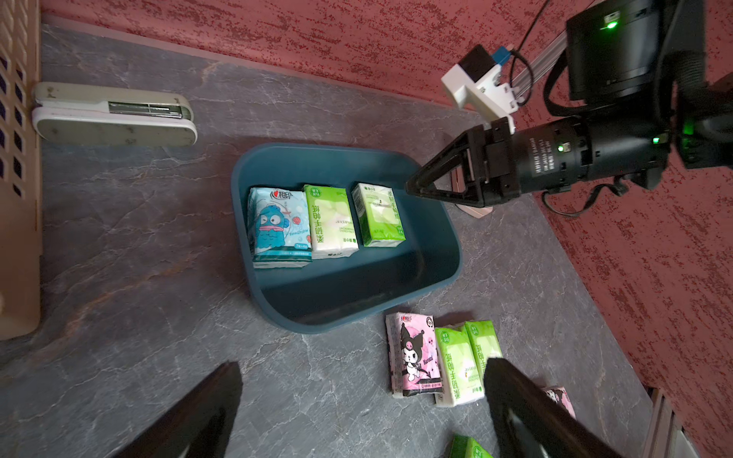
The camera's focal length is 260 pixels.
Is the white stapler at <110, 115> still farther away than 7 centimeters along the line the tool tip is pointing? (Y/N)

Y

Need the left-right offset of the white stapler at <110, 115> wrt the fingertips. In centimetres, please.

left 20.9 centimeters

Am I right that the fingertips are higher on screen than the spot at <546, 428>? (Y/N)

Y

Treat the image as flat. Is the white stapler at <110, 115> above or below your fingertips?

above

